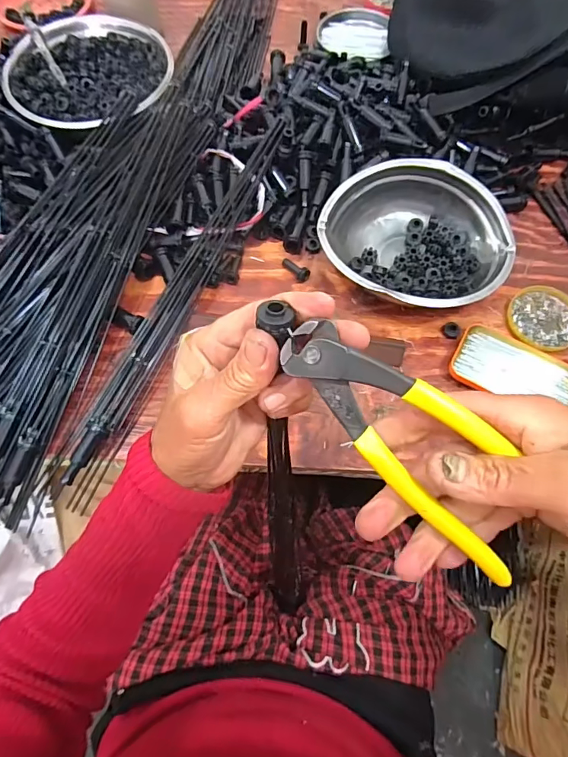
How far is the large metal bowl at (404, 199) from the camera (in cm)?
52.8
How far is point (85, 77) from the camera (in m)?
0.594
